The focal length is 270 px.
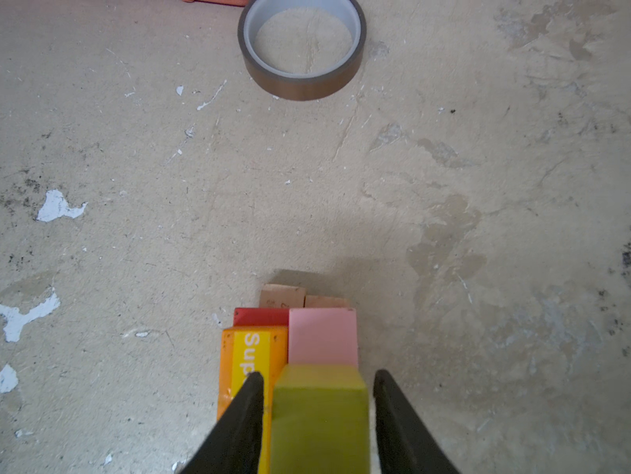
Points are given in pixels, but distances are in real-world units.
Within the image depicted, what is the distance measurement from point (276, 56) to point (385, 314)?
191mm

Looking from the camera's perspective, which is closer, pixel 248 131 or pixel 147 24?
pixel 248 131

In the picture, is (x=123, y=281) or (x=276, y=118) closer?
(x=123, y=281)

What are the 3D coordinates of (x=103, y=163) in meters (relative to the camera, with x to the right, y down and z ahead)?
(-0.145, -0.047, 0.183)

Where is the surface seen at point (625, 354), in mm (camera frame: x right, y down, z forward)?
(179, 63, 153)

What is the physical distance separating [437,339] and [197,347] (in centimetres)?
13.9

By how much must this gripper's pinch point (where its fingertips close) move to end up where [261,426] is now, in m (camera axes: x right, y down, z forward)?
(-0.019, 0.013, 0.001)

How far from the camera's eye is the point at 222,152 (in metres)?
0.184

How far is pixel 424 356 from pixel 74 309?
208 mm

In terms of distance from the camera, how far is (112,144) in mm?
187

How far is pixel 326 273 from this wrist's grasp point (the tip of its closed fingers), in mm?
76

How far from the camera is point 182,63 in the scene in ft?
0.663

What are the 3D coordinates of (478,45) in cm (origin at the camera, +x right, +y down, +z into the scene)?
(12.6, -13.9, 20.4)

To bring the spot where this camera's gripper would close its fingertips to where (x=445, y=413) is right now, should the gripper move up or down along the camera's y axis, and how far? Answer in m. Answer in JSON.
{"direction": "down", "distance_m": 0.041}

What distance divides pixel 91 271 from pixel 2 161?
0.104m

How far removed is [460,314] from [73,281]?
0.236 m

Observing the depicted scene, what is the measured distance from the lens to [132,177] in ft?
0.593

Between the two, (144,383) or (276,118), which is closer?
(144,383)

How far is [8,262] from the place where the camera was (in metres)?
0.168

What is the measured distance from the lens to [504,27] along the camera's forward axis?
208 millimetres

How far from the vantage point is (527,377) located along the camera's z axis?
0.150 meters

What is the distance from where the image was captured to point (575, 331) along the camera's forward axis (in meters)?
0.156

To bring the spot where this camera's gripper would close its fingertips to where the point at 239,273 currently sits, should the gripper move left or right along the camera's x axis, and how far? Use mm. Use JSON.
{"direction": "left", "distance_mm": 47}

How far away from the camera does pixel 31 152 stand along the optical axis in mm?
186

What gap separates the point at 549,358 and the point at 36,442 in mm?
288
